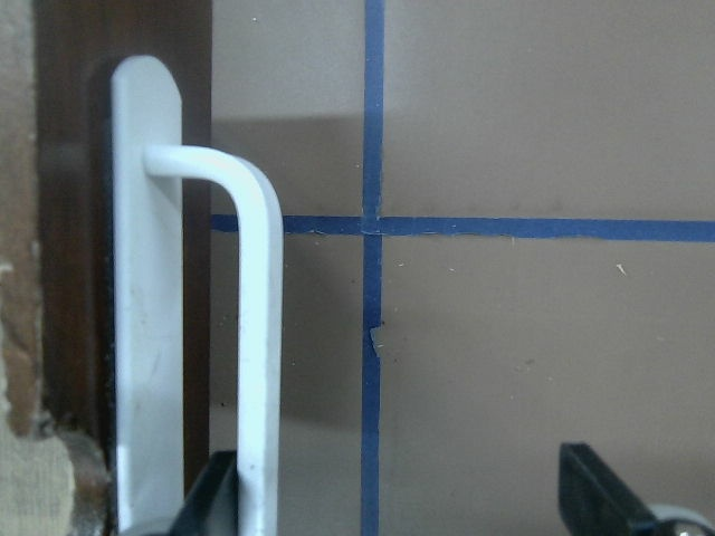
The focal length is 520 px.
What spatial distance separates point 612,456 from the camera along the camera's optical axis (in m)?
0.260

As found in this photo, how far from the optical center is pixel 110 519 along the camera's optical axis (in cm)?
12.9

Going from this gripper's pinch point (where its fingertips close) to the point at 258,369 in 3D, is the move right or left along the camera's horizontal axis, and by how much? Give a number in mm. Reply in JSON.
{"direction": "left", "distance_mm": 38}

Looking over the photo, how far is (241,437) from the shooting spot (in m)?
0.133

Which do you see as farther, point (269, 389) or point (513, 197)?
point (513, 197)

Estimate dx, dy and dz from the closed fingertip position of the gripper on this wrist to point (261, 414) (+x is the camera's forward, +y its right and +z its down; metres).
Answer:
(-0.028, -0.037, -0.022)

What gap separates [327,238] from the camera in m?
0.279

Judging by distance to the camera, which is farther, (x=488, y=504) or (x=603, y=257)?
(x=488, y=504)

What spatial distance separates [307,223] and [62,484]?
0.178 m

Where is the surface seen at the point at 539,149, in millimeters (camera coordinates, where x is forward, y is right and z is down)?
(254, 86, -57)

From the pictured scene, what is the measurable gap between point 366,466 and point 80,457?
0.186 meters

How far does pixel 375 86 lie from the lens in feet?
0.876

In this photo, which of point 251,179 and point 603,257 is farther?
point 603,257

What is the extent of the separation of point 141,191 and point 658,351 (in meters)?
0.241

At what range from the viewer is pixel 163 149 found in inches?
5.21

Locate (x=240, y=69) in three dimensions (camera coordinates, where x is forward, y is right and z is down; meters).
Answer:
(0.280, -0.067, -0.106)

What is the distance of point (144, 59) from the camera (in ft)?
0.438

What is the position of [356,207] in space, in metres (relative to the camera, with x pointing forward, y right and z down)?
(0.274, -0.004, -0.031)

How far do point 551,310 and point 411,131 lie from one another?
0.115m

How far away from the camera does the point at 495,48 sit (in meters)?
0.254

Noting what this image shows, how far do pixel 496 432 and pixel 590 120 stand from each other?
0.538ft

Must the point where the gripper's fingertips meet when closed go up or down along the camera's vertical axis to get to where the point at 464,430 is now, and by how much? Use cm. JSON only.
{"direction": "down", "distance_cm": 2.8}

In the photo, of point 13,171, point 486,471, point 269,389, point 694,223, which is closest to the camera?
point 13,171

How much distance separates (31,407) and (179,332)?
1.52 inches

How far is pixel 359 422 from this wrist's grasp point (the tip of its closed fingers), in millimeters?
128

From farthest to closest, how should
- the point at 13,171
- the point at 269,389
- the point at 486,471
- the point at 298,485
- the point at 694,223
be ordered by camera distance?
the point at 298,485 → the point at 486,471 → the point at 694,223 → the point at 269,389 → the point at 13,171

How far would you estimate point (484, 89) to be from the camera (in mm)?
257
